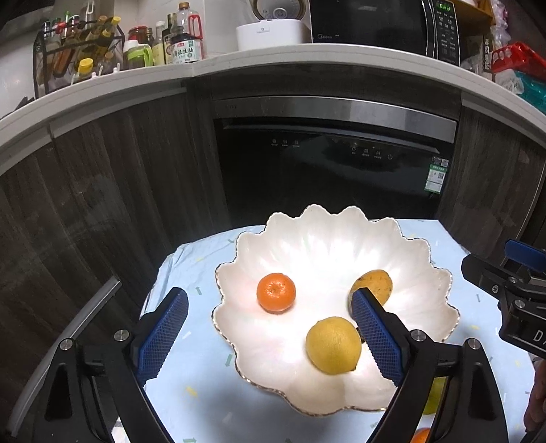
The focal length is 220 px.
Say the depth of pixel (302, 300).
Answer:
0.278 meters
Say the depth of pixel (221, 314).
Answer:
0.203 meters
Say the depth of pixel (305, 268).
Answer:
0.314 meters
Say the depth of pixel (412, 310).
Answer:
0.231 meters
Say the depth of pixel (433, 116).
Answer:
0.327 meters
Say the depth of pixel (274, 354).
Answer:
0.208 meters
